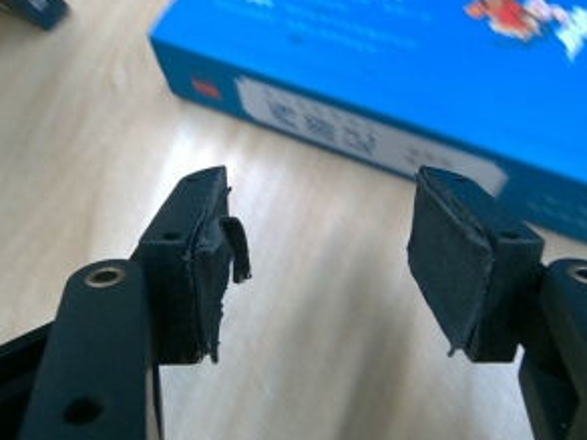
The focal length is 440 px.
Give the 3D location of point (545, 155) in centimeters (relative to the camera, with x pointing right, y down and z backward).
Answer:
(6.2, -1.6, -10.6)

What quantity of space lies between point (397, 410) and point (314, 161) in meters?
0.08

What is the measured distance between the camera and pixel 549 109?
11.1cm

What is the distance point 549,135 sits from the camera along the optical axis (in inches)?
4.25

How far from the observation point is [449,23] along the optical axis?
0.13 meters

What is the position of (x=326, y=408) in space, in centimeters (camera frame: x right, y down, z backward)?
(0.9, 5.0, -11.7)

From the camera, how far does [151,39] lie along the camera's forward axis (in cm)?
14.4

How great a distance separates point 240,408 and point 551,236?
10.0 cm

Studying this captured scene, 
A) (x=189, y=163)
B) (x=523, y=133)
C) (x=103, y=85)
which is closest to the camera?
(x=523, y=133)

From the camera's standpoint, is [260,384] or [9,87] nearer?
[260,384]

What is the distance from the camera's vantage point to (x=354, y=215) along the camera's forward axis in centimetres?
13.8

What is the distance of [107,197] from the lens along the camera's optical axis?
15.4 cm

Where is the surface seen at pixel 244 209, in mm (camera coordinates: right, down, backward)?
(-16, -3, -145)

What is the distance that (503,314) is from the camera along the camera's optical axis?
0.242 feet

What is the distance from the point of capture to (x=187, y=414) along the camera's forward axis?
0.12 m

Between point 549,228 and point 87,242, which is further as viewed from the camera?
point 87,242

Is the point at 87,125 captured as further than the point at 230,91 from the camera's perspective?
Yes

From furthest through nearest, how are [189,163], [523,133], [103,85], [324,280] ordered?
[103,85] > [189,163] > [324,280] > [523,133]

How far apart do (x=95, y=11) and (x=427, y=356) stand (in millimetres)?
202

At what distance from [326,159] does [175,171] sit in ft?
0.18

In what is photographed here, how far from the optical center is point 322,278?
131mm

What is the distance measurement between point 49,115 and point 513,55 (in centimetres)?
17.0

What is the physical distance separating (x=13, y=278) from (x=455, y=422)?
0.14m
